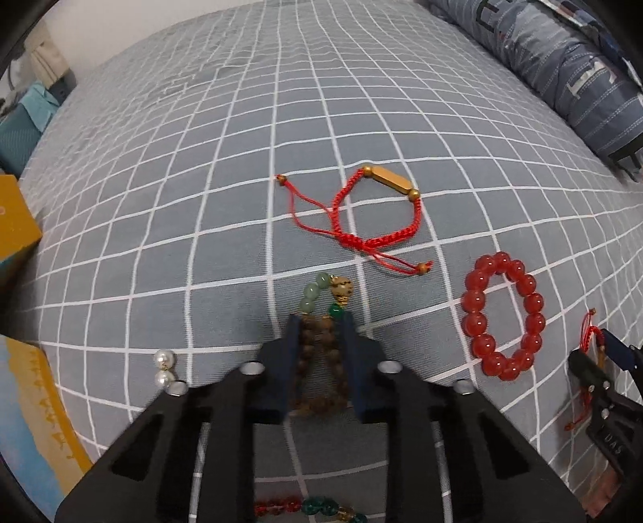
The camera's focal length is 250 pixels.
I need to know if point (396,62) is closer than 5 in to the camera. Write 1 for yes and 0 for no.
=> 0
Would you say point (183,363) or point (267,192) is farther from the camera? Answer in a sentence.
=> Point (267,192) is further away.
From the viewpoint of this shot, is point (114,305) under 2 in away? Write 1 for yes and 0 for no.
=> 0
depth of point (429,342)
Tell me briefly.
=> Looks like 4.5 in.
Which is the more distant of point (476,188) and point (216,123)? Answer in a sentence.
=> Point (216,123) sits farther back.
